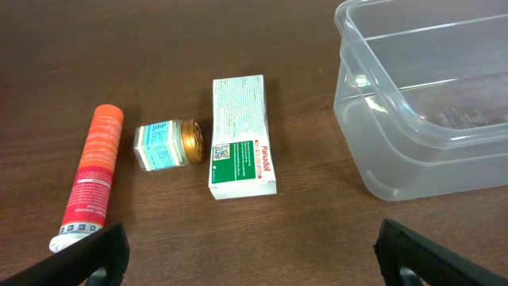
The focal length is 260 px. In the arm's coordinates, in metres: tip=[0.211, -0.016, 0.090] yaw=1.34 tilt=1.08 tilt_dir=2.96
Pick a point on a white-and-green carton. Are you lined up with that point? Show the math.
White-and-green carton: pixel (242, 174)
Where the gripper would land if it went straight down: (267, 278)
Error right in the picture ≈ -0.016 m
Error up in the picture ≈ 0.068 m
Picture right, in the arm's axes = (cos(yaw), sin(yaw)) = (cos(1.34), sin(1.34)) = (0.229, 0.973)
Picture up, in the arm's axes = (-sin(yaw), cos(yaw)) = (-0.973, 0.229)
Move = error right × picture right + error up × picture up = -0.016 × (0.229, 0.973) + 0.068 × (-0.973, 0.229) = (-0.070, 0.000) m
New position = tip + move = (0.211, -0.016) + (-0.070, 0.000) = (0.141, -0.016) m
Distance to move = √((-0.070)² + 0.000²) = 0.070 m
Lined up (within 0.02 m)? 0.070 ≥ 0.02, so no
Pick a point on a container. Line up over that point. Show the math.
Container: pixel (421, 106)
Where the gripper would land if it went straight down: (267, 278)
Error right in the picture ≈ 0.156 m
Error up in the picture ≈ 0.150 m
Picture right, in the arm's axes = (cos(yaw), sin(yaw)) = (cos(1.34), sin(1.34)) = (0.229, 0.973)
Picture up, in the arm's axes = (-sin(yaw), cos(yaw)) = (-0.973, 0.229)
Move = error right × picture right + error up × picture up = 0.156 × (0.229, 0.973) + 0.150 × (-0.973, 0.229) = (-0.110, 0.186) m
New position = tip + move = (0.211, -0.016) + (-0.110, 0.186) = (0.101, 0.170) m
Distance to move = √((-0.110)² + 0.186²) = 0.216 m
Lined up to begin with (within 0.02 m)? 0.216 ≥ 0.02, so no
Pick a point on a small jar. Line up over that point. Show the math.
Small jar: pixel (168, 140)
Where the gripper would land if it went straight down: (267, 278)
Error right in the picture ≈ -0.077 m
Error up in the picture ≈ 0.098 m
Picture right, in the arm's axes = (cos(yaw), sin(yaw)) = (cos(1.34), sin(1.34)) = (0.229, 0.973)
Picture up, in the arm's axes = (-sin(yaw), cos(yaw)) = (-0.973, 0.229)
Move = error right × picture right + error up × picture up = -0.077 × (0.229, 0.973) + 0.098 × (-0.973, 0.229) = (-0.113, -0.052) m
New position = tip + move = (0.211, -0.016) + (-0.113, -0.052) = (0.098, -0.068) m
Distance to move = √((-0.113)² + (-0.052)²) = 0.124 m
Lined up to begin with (within 0.02 m)? 0.124 ≥ 0.02, so no
